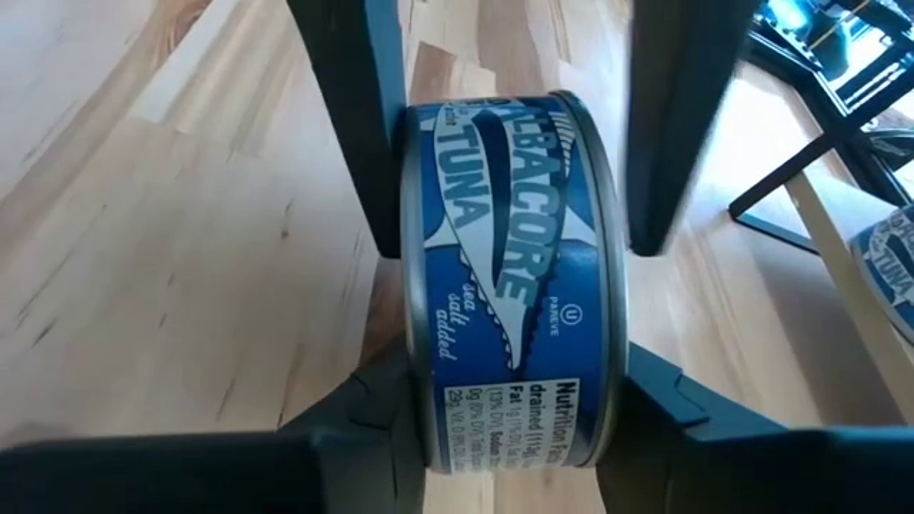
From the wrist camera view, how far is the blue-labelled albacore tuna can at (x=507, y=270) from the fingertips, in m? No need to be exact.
0.04 m.

